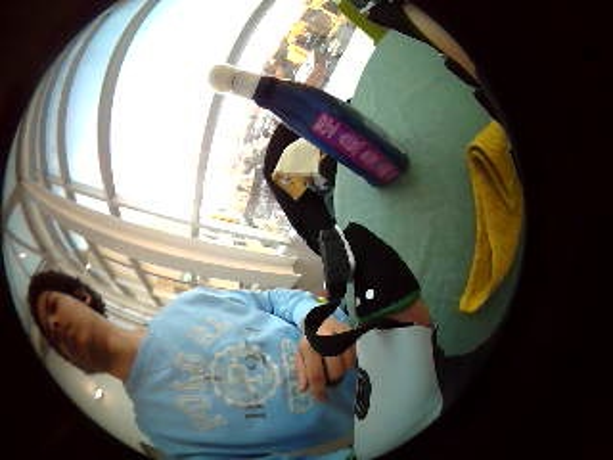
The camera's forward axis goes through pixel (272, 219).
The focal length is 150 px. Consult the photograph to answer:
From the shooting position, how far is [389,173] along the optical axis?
0.587 feet

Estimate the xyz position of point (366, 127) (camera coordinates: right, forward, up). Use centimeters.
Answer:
(11.9, 14.7, 11.7)

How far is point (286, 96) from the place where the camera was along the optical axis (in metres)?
0.142

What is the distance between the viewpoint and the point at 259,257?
61.56 inches

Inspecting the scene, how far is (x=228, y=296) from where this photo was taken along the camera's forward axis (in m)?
0.349

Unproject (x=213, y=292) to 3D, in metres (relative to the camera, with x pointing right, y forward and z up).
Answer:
(-0.155, 0.354, -0.193)

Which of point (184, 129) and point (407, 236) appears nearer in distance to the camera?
point (407, 236)

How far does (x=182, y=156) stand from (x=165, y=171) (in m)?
0.271

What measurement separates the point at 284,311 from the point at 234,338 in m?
0.138

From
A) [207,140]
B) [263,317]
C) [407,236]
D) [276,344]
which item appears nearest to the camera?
[407,236]

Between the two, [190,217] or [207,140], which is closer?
[207,140]

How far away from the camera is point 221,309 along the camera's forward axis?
0.300 m

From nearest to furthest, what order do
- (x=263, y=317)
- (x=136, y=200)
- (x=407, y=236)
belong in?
1. (x=407, y=236)
2. (x=263, y=317)
3. (x=136, y=200)

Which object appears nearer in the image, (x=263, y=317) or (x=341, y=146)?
(x=341, y=146)

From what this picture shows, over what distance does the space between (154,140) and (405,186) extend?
71.98 inches

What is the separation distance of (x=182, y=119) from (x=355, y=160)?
156.1cm

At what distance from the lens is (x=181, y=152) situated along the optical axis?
124.2 cm

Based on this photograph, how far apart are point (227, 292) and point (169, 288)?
3686 millimetres

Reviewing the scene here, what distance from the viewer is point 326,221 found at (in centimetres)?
62.9

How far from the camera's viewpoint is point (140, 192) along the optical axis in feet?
4.461

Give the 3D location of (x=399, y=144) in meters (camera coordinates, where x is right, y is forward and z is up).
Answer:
(0.210, 0.177, 0.124)

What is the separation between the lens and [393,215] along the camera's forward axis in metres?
0.185

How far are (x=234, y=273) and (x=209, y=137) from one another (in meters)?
1.222
